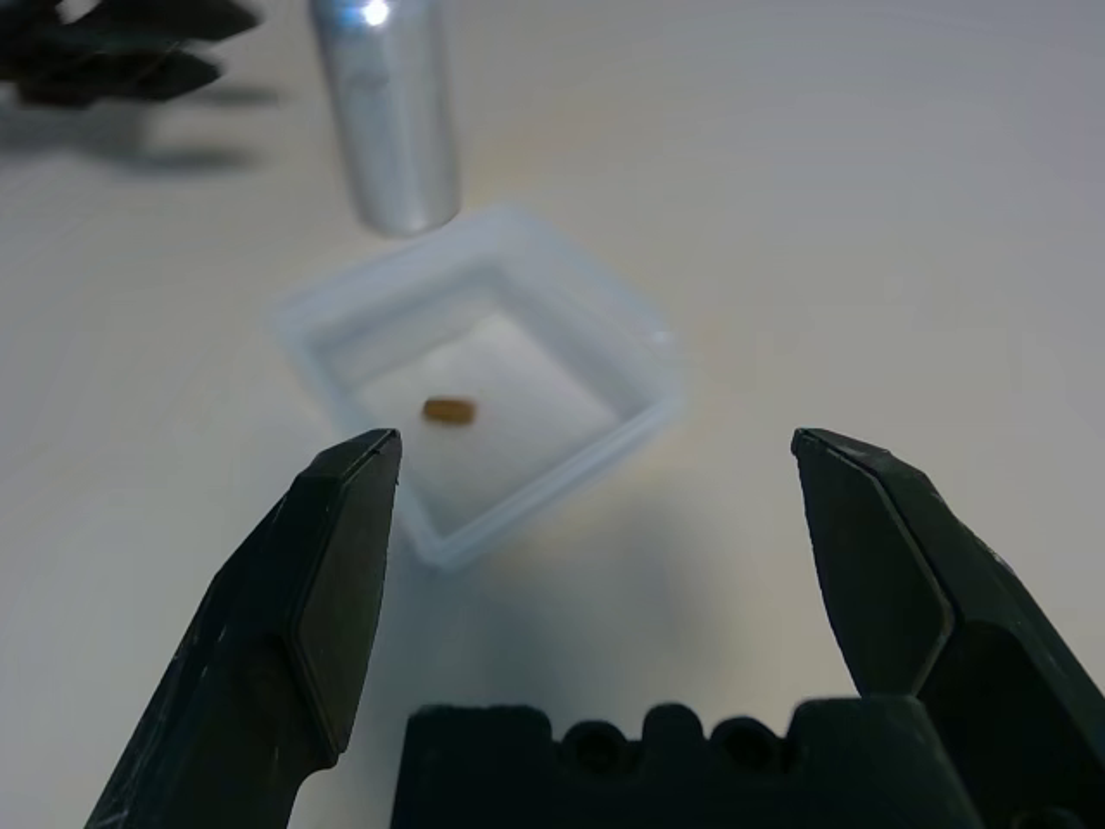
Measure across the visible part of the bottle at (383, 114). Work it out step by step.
True size ≈ 5.3 cm
Edges: (336, 120), (450, 108)
Size in the image = √((450 - 336)² + (120 - 108)²) = 115 px
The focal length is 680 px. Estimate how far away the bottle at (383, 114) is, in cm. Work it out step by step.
Distance = focal length × true size / size in the image = 680 × 5.3 / 115 = 31.3 cm
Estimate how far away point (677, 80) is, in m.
0.455
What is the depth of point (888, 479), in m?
0.097
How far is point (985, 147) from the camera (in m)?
0.390
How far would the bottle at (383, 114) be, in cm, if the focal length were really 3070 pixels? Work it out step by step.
Distance = focal length × true size / size in the image = 3070 × 5.3 / 115 = 141.5 cm
